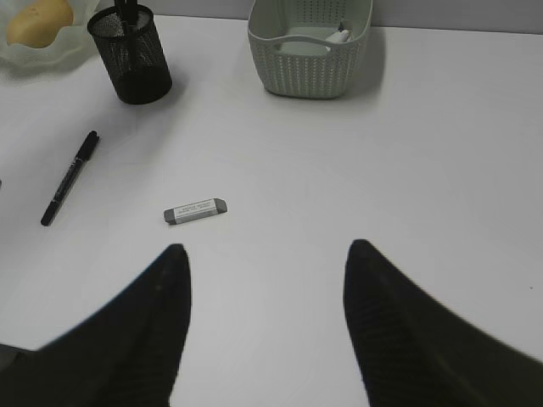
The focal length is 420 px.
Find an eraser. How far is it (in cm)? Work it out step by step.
Location: (196, 211)
Endpoints: (164, 219), (225, 203)
Size in pixels = sqrt((225 - 164)^2 + (219 - 203)^2) = 63 px
Real size ≈ 6.5 cm
Distance = focal length * real size / size in pixels = 420 * 6.5 / 63 = 43.3 cm
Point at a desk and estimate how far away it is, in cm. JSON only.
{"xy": [441, 170], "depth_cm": 45.7}
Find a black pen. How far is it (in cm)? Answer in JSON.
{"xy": [69, 178], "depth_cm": 47.9}
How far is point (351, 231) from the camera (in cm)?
41.5
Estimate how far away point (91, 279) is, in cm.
40.0
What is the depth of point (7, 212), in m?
0.460
